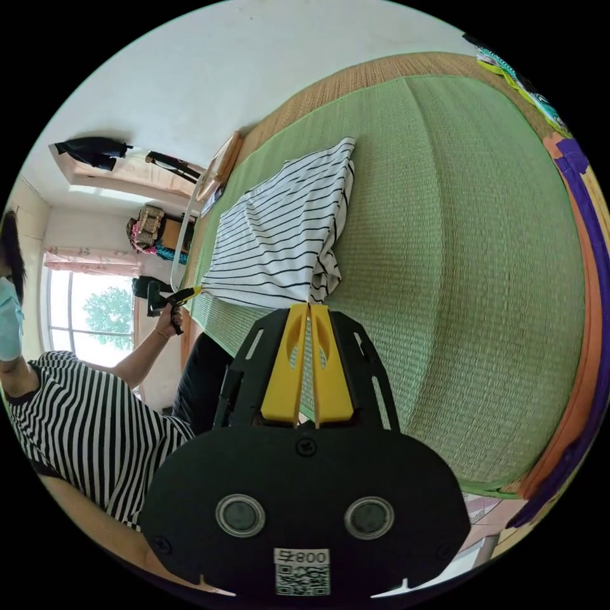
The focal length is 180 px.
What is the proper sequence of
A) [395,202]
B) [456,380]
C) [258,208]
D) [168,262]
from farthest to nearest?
[168,262] → [258,208] → [395,202] → [456,380]

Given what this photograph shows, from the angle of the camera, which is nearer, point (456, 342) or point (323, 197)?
point (456, 342)

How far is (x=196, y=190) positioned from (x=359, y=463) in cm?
159.0

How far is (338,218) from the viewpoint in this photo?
25.8cm

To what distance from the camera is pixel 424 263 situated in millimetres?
180

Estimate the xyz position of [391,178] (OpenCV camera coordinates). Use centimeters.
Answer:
(12.8, -20.3, 21.3)

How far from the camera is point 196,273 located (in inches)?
34.56

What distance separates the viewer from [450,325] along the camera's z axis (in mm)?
157

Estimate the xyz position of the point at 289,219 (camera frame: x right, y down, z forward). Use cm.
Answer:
(-3.8, -18.6, 33.6)

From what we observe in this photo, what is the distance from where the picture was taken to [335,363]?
79 mm

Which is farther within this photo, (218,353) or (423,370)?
(218,353)

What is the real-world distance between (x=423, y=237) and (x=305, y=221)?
19.5 centimetres

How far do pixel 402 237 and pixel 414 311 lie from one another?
0.314 feet

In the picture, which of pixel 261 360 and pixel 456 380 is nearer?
pixel 261 360

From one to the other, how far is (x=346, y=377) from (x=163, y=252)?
3162 mm

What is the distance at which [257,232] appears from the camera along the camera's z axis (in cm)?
40.7

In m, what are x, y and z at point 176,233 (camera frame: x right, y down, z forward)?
(-1.951, -1.148, 2.091)

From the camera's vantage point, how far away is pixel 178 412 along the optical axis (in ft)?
1.599

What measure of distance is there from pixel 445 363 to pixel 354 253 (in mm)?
185

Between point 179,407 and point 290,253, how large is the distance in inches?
25.70

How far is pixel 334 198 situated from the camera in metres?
0.258

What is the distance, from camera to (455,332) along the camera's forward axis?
152 millimetres

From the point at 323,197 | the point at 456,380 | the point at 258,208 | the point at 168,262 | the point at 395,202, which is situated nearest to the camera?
the point at 456,380
